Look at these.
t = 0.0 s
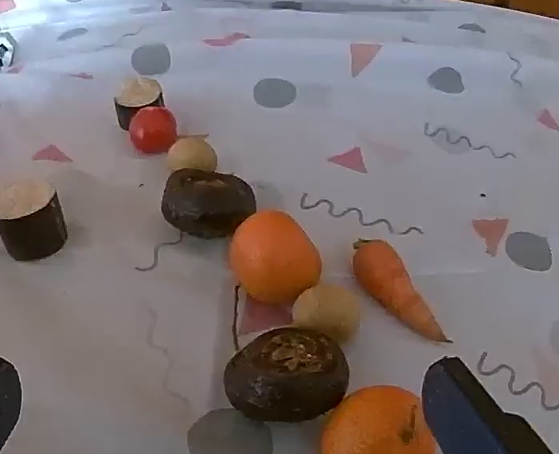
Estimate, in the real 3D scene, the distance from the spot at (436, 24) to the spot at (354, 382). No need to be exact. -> Approximately 15 inches.
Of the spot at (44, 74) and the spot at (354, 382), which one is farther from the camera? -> The spot at (44, 74).
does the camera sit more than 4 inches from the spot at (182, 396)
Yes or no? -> Yes.
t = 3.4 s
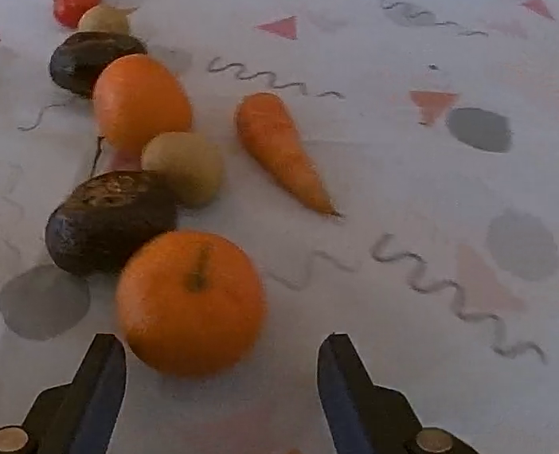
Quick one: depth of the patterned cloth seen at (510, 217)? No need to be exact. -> Approximately 7 inches.
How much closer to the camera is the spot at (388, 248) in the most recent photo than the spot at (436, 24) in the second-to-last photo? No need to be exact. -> 11 inches.
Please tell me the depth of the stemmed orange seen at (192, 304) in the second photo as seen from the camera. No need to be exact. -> Approximately 4 inches.
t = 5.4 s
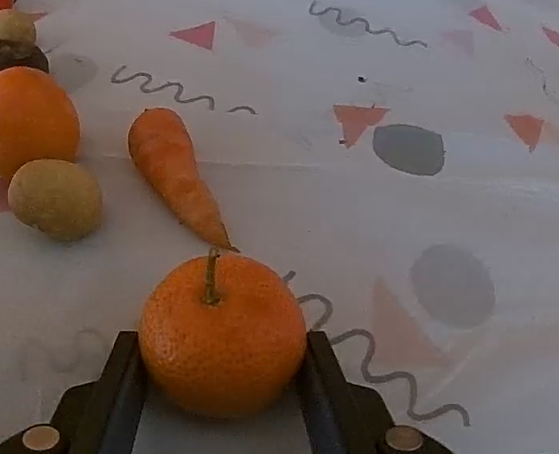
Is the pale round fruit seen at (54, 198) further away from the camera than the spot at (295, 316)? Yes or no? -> Yes.
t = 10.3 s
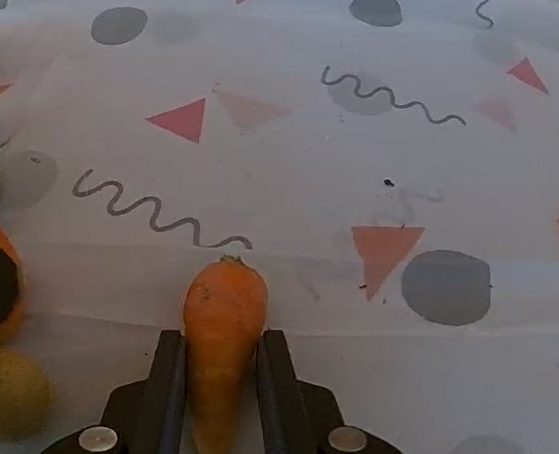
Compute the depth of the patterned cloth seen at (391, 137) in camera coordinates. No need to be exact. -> Approximately 8 inches.
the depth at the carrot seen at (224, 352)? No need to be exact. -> Approximately 5 inches.
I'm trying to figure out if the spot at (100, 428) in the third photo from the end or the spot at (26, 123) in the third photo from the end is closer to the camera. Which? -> The spot at (100, 428) in the third photo from the end.
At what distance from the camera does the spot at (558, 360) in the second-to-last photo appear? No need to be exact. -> Approximately 5 inches.
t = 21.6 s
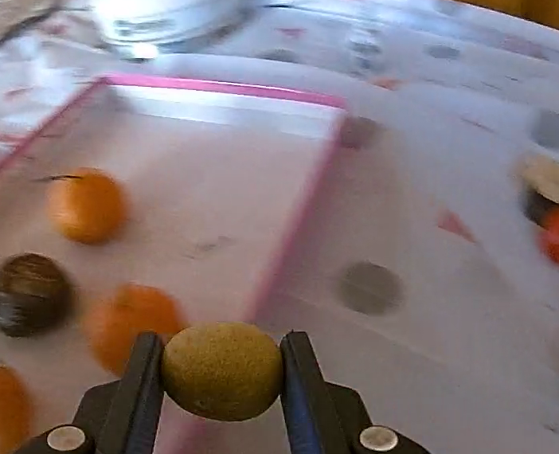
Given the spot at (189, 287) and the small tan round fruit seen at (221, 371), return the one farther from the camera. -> The spot at (189, 287).
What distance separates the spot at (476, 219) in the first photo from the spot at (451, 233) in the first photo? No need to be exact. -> Approximately 1 inch.
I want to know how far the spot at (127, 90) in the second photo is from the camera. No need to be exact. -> Approximately 6 inches.
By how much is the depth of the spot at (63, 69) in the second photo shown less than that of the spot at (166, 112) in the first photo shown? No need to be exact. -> 4 inches.
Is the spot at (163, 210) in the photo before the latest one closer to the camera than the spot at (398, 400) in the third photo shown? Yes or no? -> No.
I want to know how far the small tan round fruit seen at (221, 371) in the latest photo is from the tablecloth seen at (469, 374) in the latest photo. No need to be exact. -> Approximately 5 inches.
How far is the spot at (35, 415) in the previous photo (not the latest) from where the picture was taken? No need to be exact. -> Approximately 4 inches.
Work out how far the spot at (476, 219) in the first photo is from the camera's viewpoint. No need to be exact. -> Approximately 10 inches.
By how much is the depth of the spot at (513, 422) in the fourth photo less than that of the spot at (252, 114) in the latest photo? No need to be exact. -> 8 inches.
